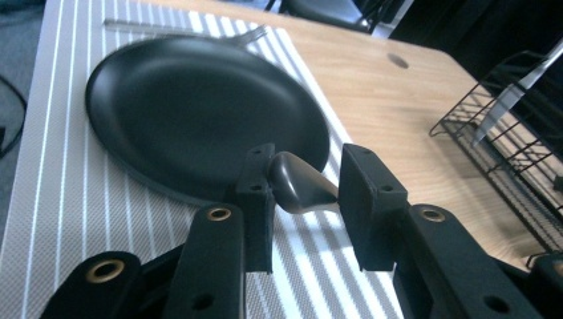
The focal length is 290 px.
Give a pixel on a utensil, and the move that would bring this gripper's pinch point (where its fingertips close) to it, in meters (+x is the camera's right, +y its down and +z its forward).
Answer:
(518,93), offset (0.278, -0.088, 0.234)

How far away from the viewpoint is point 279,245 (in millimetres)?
225

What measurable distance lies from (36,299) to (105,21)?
0.951ft

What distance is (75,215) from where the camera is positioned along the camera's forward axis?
185mm

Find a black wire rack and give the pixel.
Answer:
(505, 153)

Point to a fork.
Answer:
(193, 31)

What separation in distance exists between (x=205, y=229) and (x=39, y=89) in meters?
0.261

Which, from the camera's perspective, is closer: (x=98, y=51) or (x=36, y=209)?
(x=36, y=209)

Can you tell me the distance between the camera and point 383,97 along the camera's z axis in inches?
17.65

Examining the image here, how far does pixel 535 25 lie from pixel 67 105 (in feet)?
5.559

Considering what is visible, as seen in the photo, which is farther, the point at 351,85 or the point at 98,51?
the point at 351,85

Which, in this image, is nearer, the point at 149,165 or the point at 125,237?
the point at 125,237

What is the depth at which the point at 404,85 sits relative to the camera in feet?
1.661

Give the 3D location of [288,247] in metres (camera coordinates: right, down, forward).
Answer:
(0.006, 0.069, 0.227)

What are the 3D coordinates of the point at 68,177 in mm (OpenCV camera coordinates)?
(-149, 12, 199)

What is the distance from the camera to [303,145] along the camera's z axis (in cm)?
28.4

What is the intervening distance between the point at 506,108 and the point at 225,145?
35.4 cm

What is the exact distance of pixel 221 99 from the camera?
295 mm

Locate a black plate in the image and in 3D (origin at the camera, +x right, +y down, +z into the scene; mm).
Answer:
[199, 113], at (-77, -44, 273)

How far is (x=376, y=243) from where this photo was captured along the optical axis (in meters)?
0.079

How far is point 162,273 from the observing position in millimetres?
63
